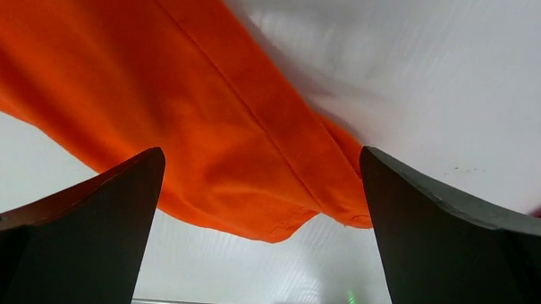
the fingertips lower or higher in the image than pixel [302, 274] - higher
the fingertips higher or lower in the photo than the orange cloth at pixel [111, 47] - lower
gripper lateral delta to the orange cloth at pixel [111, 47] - left 6 centimeters
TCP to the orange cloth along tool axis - 3 centimeters
